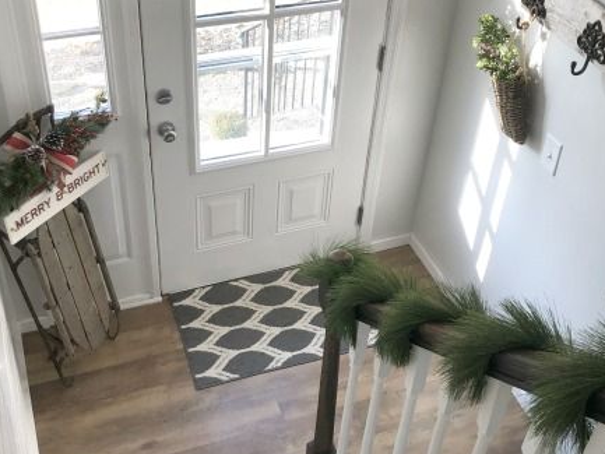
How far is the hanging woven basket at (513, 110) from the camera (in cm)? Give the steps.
Endpoints: (513, 77), (520, 145)
Actual span ≈ 23.2 cm
Span in the image = √((520 − 513)² + (145 − 77)²) = 68 px
Focal length ≈ 800 px
Distance from the camera = focal length × actual span ÷ span in the image = 800 × 23.2 ÷ 68 = 272.9 cm
